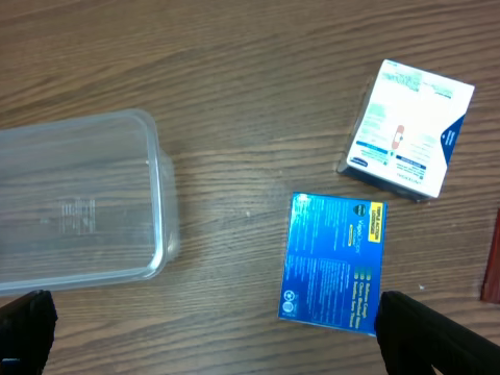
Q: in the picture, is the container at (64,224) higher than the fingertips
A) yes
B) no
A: A
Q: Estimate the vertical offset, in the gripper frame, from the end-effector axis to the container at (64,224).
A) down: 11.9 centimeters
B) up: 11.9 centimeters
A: A
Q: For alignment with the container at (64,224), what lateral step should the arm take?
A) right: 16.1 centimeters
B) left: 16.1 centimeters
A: B
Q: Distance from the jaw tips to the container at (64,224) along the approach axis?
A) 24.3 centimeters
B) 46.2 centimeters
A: A
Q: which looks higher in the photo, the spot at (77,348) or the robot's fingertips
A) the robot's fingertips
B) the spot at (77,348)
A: A
